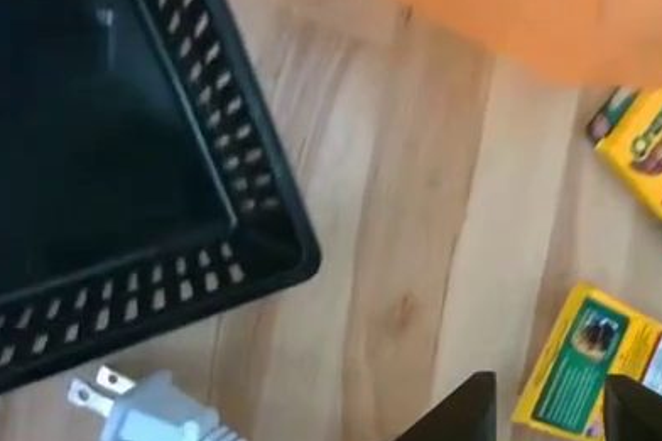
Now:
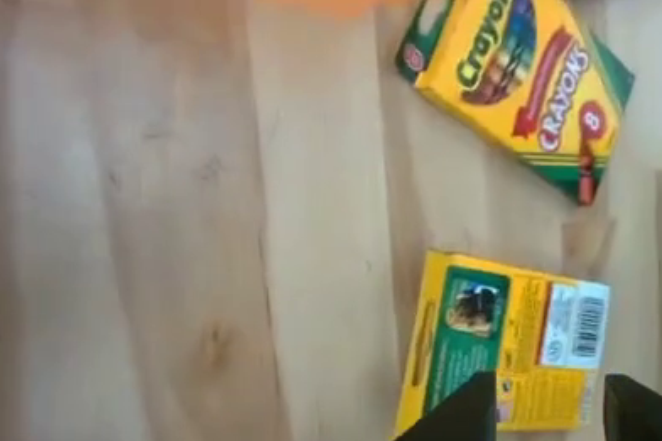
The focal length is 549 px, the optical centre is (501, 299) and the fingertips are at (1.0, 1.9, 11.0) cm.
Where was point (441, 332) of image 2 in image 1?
[565, 348]
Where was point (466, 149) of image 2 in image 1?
[622, 206]
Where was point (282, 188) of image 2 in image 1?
[480, 205]
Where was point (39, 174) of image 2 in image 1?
[335, 156]
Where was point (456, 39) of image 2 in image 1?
[638, 119]
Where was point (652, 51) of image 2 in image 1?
out of view
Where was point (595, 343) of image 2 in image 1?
out of view
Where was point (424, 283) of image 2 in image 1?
[566, 304]
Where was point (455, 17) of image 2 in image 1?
[640, 102]
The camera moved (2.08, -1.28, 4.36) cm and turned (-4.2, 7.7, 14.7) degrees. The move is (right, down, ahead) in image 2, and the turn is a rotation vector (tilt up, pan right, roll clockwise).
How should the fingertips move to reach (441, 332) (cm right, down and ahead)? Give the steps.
Match in image 1: (565, 348)
Lens distortion: small
Without the rotation = (565, 348) rotated by (4.2, -7.7, -14.7) degrees = (497, 300)
Disparity in x = 497 - 441 = 56 px
Pixels from centre = 497 - 501 = -4 px
Depth = (focal length * move right - pixels from centre * move ahead) / disparity = (549 * 2.08 - (-4) * 4.36) / 56 = (1141.92 - (-17.44)) / 56 = 1159.36 / 56 = 20.7 cm
Right of the camera = (x - centre x) * depth / focal length = (441 - 501) * 20.7 / 549 = -2.3 cm
Down from the camera = (y - centre y) * depth / focal length = (332 - 299) * 20.7 / 549 = 1.2 cm
From the fingertips = (right, down, depth) - fingertips = (-2.3, 1.2, 20.7) - (1.0, 1.9, 11.0) = (-3.3, -0.7, 9.7) cm
Would the fingertips close on that exact spot? no
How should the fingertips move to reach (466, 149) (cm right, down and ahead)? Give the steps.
Match in image 1: (622, 206)
Lens distortion: small
Without the rotation = (622, 206) rotated by (4.2, -7.7, -14.7) degrees = (516, 148)
Disparity in x = 516 - 466 = 50 px
Pixels from centre = 516 - 501 = 15 px
Depth = (focal length * move right - pixels from centre * move ahead) / disparity = (549 * 2.08 - 15 * 4.36) / 50 = (1141.92 - 65.4) / 50 = 1076.52 / 50 = 21.5 cm
Right of the camera = (x - centre x) * depth / focal length = (466 - 501) * 21.5 / 549 = -1.4 cm
Down from the camera = (y - centre y) * depth / focal length = (149 - 299) * 21.5 / 549 = -5.9 cm
From the fingertips = (right, down, depth) - fingertips = (-1.4, -5.9, 21.5) - (1.0, 1.9, 11.0) = (-2.4, -7.8, 10.5) cm
Would the fingertips close on that exact spot? no
